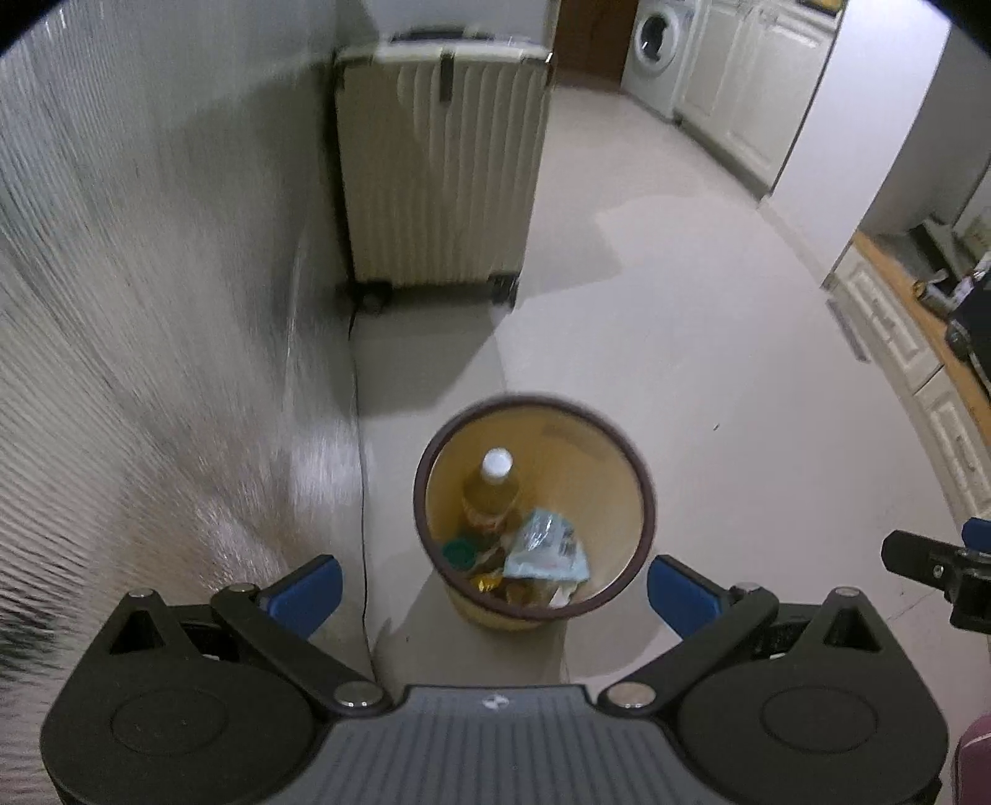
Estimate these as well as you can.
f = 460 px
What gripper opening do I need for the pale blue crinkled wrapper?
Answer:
9.4 centimeters
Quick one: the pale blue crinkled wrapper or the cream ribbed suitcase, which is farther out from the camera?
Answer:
the cream ribbed suitcase
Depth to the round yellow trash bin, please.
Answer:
51.0 centimeters
